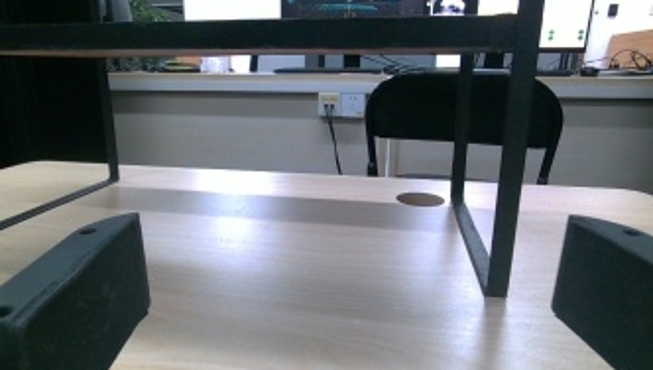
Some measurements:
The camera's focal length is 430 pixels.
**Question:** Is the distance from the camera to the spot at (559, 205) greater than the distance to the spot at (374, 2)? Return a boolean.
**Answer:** False

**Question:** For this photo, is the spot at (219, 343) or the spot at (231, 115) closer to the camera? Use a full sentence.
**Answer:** Of the spot at (219, 343) and the spot at (231, 115), nearest the camera position is the spot at (219, 343).

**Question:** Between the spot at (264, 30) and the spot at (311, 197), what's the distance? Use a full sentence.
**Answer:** The straight-line distance between the spot at (264, 30) and the spot at (311, 197) is 18.0 centimeters.

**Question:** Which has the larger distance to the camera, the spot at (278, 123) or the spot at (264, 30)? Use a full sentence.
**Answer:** Ranking the spot at (278, 123) and the spot at (264, 30) by depth, the farther comes out as the spot at (278, 123).

